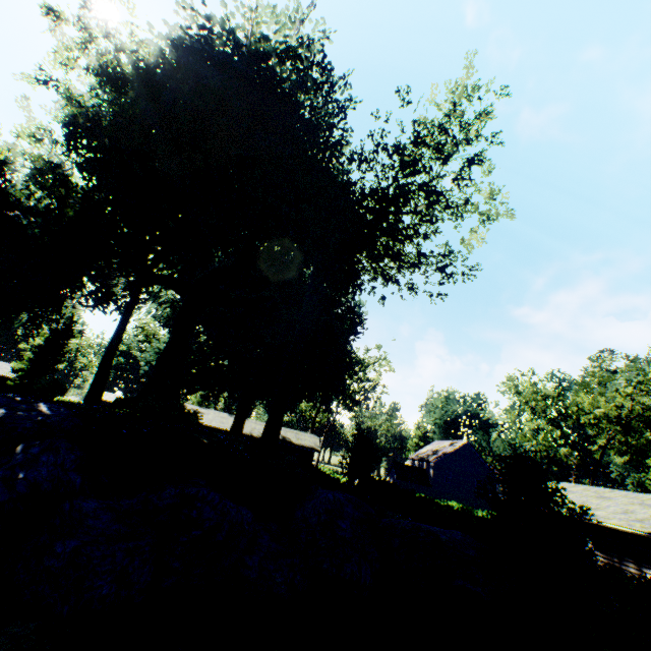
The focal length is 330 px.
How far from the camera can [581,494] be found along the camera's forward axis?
77.7 feet

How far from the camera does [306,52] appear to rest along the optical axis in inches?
859

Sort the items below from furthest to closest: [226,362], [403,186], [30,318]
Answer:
[226,362], [30,318], [403,186]

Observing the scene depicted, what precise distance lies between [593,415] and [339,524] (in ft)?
129

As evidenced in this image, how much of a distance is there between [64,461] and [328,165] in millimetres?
22790

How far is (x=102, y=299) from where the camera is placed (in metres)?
26.5

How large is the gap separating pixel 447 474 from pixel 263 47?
65645 millimetres

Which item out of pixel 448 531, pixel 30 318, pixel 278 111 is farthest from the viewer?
pixel 30 318

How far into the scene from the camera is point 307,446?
150 ft

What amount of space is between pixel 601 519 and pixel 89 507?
24.5 meters

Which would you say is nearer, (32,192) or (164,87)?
(164,87)

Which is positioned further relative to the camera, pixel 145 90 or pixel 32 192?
pixel 32 192

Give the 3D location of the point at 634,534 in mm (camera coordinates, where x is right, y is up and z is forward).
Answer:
(16568, -11218, 17469)

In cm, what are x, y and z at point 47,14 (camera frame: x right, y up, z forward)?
(-1336, 1492, 1563)

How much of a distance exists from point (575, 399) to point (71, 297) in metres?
63.0

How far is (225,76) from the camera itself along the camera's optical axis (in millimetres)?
17719

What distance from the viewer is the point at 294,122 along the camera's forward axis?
55.3 ft

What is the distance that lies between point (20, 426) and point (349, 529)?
9819mm

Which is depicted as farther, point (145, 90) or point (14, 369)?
point (14, 369)

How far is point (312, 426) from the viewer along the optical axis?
58969 mm

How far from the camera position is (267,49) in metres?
17.6

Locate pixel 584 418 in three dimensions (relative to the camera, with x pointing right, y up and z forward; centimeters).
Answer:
(3378, -1214, 4247)

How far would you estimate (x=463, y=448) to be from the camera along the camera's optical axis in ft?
172
